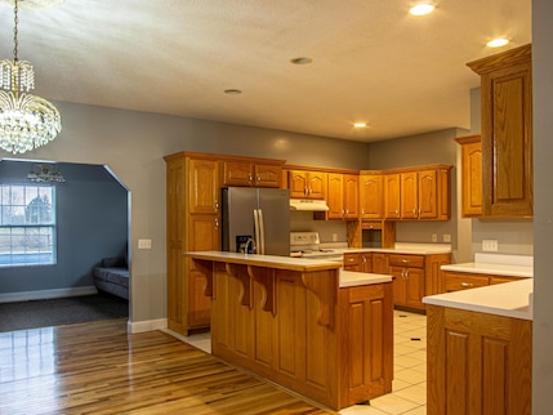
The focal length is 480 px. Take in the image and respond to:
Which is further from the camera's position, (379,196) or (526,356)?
(379,196)

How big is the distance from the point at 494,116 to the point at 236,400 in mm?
2625

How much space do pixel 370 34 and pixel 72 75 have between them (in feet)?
9.04

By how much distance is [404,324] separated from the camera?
609 centimetres

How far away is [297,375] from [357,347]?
0.58 meters

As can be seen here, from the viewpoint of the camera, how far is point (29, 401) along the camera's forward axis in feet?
11.8

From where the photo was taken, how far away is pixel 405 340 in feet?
17.1

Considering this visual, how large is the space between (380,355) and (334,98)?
9.76 feet

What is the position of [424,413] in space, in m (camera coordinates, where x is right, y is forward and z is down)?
(1.01, 3.22, 1.41)

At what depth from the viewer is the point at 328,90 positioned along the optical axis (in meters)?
5.07

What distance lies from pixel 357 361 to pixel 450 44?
2506 mm

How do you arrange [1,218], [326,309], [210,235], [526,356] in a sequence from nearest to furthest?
[526,356] < [326,309] < [210,235] < [1,218]

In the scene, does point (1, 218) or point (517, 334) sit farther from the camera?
point (1, 218)

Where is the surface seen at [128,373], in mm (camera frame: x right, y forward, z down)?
(-1321, 4249, 1479)

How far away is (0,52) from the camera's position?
12.8 ft

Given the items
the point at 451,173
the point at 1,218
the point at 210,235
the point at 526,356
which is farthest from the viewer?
the point at 1,218

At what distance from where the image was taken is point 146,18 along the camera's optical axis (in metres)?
3.26

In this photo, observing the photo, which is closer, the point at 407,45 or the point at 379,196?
the point at 407,45

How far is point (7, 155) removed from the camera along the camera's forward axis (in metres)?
5.09

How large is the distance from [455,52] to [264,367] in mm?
3037

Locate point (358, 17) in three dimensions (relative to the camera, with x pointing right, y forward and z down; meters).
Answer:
(0.56, 3.23, -1.27)

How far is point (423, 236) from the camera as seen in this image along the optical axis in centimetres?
738

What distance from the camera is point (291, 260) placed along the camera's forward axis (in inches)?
136
